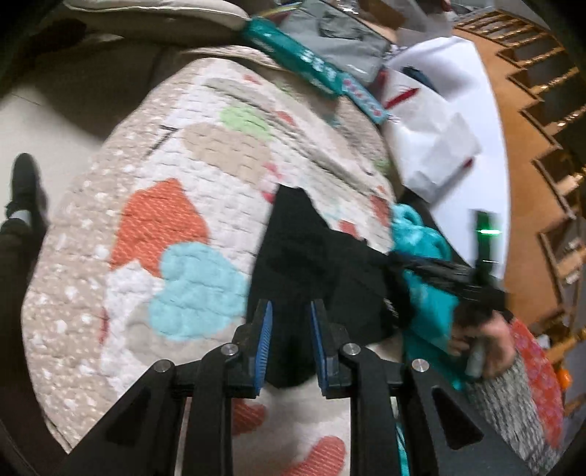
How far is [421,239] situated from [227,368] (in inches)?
18.52

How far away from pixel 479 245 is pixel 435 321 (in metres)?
0.202

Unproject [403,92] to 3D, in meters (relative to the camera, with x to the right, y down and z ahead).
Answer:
(0.367, -0.509, 0.545)

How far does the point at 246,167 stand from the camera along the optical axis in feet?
0.853

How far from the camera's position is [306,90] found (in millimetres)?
496

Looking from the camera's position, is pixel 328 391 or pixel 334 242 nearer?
pixel 328 391

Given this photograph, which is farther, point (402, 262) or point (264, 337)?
point (402, 262)

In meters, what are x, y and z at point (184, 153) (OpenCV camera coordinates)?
(-0.116, -0.100, 0.207)

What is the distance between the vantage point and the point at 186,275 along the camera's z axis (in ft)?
0.547

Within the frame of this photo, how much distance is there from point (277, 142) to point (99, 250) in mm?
298

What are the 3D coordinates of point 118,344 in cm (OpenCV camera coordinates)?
(-12.1, 6.8, 11.1)

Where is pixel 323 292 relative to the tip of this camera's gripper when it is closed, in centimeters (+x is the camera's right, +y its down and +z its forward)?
(3.4, 1.3, 10.4)

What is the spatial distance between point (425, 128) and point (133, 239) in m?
0.774

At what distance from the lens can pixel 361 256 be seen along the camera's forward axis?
0.303 m

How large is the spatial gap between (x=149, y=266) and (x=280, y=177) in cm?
21.6

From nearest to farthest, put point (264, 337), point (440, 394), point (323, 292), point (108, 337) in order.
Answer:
point (440, 394), point (264, 337), point (108, 337), point (323, 292)

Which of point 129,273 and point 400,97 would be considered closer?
point 129,273

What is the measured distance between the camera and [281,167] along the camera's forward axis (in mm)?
318

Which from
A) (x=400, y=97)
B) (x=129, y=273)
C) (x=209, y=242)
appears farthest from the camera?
(x=400, y=97)

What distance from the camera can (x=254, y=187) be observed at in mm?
258

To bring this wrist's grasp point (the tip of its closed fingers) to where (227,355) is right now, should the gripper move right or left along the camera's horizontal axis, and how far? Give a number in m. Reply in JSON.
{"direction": "left", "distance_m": 0.022}

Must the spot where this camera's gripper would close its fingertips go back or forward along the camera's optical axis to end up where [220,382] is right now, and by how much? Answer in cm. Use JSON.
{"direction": "back", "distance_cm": 7.4}

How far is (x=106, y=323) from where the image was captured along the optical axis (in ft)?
0.365

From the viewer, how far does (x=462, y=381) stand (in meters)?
0.205

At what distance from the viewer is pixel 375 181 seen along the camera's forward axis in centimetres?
58.7

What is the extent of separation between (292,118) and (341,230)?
248 mm

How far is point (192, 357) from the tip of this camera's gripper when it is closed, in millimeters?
89
